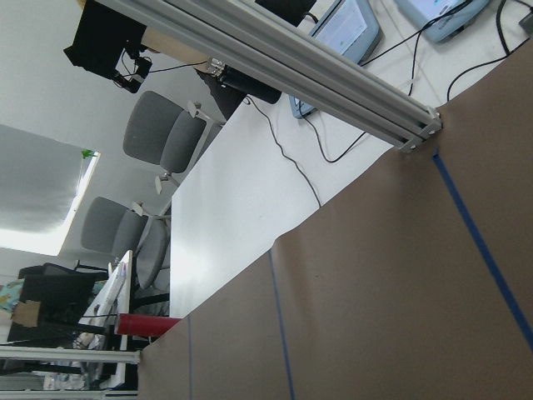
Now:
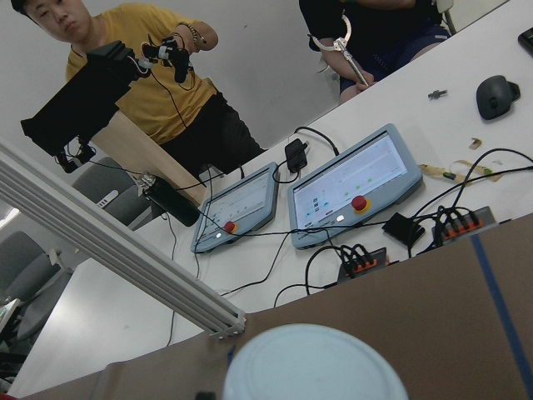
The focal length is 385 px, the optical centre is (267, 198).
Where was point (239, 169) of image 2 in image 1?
[308, 16]
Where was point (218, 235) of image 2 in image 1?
hidden
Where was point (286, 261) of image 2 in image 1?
[428, 65]
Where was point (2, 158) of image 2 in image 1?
out of view
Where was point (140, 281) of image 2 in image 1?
[321, 95]
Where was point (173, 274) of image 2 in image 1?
[357, 71]
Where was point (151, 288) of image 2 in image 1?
[333, 102]
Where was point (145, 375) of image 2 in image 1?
[326, 229]
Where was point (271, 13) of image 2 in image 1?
out of view
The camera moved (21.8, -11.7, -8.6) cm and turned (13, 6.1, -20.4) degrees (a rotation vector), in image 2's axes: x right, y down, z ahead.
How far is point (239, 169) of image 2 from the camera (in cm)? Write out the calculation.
Same point in image 1: (308, 16)
Lens distortion: small
Without the rotation = (308, 16) rotated by (-13, -6.1, 20.4) degrees = (307, 130)
Shift in x = 307 - 239 = 68 px
Pixels from centre = 307 - 267 = 40 px
Depth = (focal length * move right - pixels from centre * move ahead) / shift = (385 * 21.8 - 40 * (-8.6)) / 68 = (8393 - (-344)) / 68 = 8737 / 68 = 128.5 cm
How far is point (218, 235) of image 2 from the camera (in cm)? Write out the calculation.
Same point in image 1: hidden, so can't triangulate
Depth ≈ 105.3 cm
